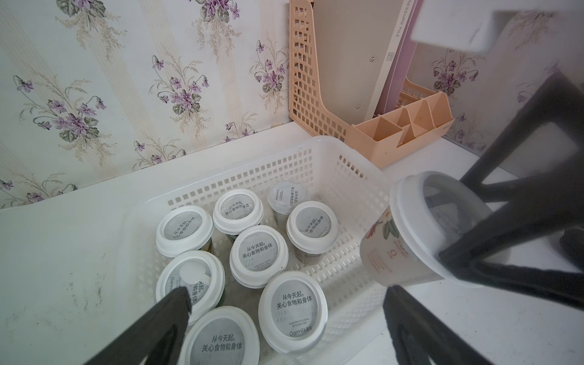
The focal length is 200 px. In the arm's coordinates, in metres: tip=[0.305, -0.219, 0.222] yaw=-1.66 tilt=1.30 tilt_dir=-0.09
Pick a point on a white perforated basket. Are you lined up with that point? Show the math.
White perforated basket: pixel (252, 170)
Where the gripper would land if lowered vertically: (287, 353)
Error right in the image ≈ -0.059 m
Error up in the image ≈ 0.225 m
Image right, in the arm's axes = (cos(yaw), sin(yaw)) = (cos(-1.66), sin(-1.66)) = (-0.089, -0.996)
Image up, in the arm's axes = (-sin(yaw), cos(yaw)) = (0.996, -0.089)
Move = error right · image right + error up · image up = -0.059 · (-0.089, -0.996) + 0.225 · (0.996, -0.089) = (0.229, 0.039) m
New position = tip + move = (0.305, -0.219) + (0.229, 0.039) = (0.534, -0.180) m
Distance to move = √(0.229² + 0.039²) = 0.232 m
Lined up (within 0.02 m)? 0.232 ≥ 0.02, so no
